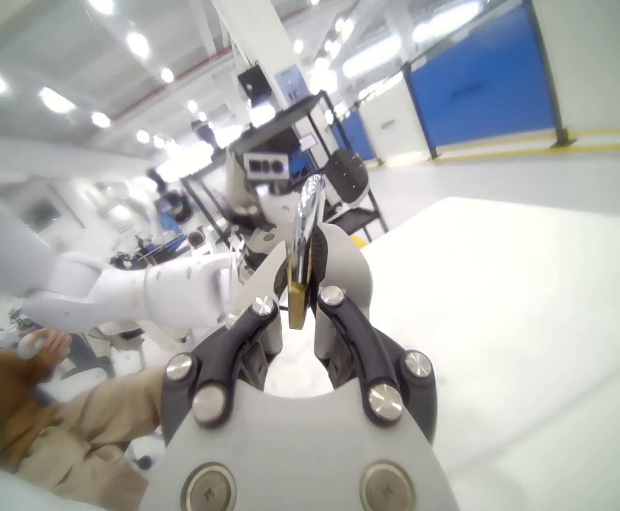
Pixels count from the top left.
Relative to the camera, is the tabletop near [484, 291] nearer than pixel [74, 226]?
Yes

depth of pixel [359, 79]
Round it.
5.1 m

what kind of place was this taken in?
a bright indoor robotics workspace

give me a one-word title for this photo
gripper

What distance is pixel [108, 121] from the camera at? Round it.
4.6 m

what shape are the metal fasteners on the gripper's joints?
they're round, like flat discs.

